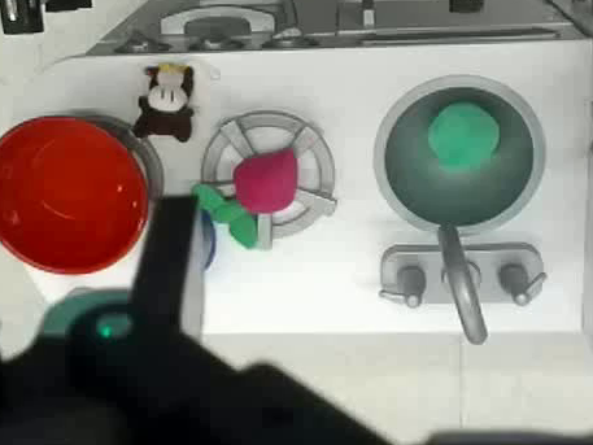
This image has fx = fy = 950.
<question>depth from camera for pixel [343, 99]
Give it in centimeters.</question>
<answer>Roughly 90.6 cm from the viewpoint.</answer>
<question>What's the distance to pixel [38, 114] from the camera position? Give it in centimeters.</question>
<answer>94.0 cm from the camera.</answer>
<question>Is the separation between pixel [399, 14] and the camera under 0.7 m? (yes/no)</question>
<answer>No.</answer>
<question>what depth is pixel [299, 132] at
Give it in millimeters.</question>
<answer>916 mm.</answer>
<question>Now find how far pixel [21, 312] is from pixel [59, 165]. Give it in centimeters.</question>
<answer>Around 73.8 cm.</answer>
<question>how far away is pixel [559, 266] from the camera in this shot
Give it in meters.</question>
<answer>0.945 m, roughly.</answer>
